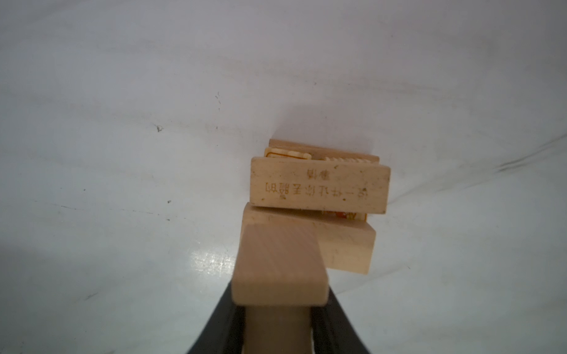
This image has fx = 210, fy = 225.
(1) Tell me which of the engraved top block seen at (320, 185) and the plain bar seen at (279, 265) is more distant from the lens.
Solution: the engraved top block
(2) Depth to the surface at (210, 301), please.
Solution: 176 mm
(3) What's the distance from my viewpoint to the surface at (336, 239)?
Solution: 120 mm
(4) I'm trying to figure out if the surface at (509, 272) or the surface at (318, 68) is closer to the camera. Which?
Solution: the surface at (318, 68)
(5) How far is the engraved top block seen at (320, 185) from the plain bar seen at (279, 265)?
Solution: 54 mm
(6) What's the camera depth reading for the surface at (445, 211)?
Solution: 163 mm
